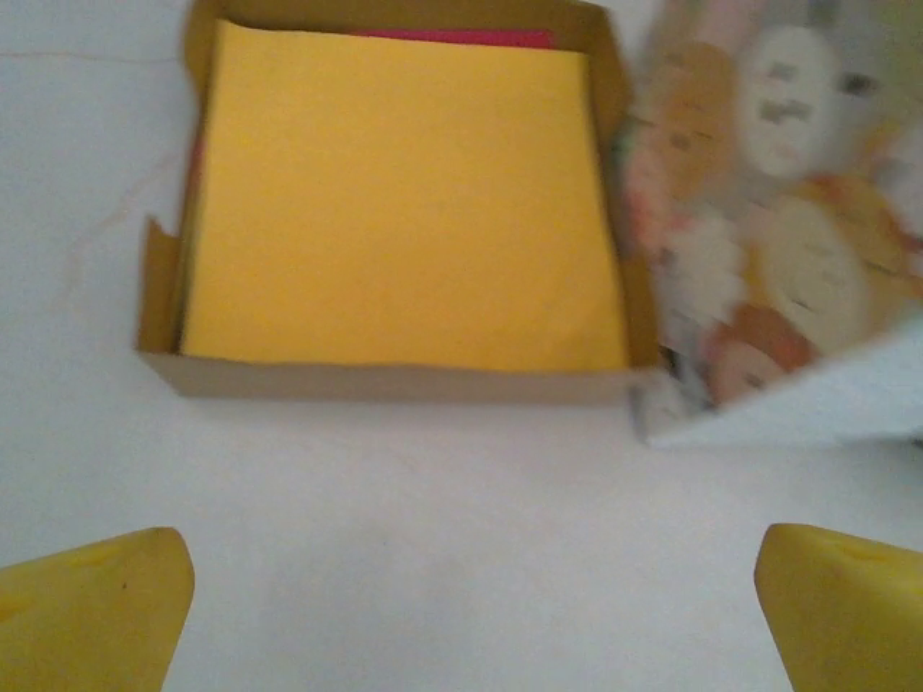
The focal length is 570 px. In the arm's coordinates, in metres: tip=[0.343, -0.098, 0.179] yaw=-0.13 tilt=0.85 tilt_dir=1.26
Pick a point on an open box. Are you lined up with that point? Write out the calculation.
Open box: pixel (397, 216)
Where the gripper would land, going straight down: (394, 567)
Error right in the image: about -0.007 m
Error up in the image: about 0.161 m
Image right, in the arm's axes = (cos(yaw), sin(yaw)) = (cos(-0.13), sin(-0.13)) = (0.992, -0.130)
Image up, in the arm's axes = (-sin(yaw), cos(yaw)) = (0.130, 0.992)
Move = error right * image right + error up * image up = -0.007 * (0.992, -0.130) + 0.161 * (0.130, 0.992) = (0.014, 0.161) m
Target = tip + move = (0.343, -0.098) + (0.014, 0.161) = (0.357, 0.063) m
Length of the move = sqrt(0.014^2 + 0.161^2) = 0.162 m
Lined up (within 0.02 m)? 0.162 >= 0.02, so no
